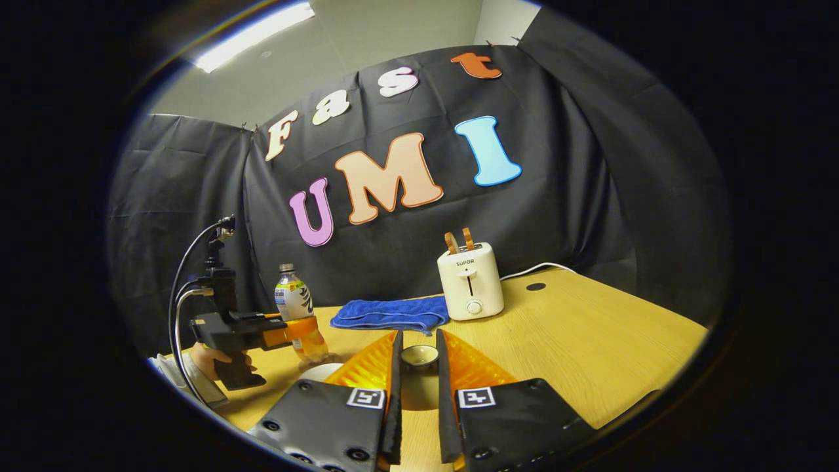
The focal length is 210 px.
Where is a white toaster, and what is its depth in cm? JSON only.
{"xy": [467, 266], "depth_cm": 41.3}
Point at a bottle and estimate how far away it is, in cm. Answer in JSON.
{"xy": [292, 295], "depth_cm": 28.0}
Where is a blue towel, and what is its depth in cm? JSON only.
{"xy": [421, 313], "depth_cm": 47.3}
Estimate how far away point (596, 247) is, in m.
0.512
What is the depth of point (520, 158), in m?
0.610
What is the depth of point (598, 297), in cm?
31.1
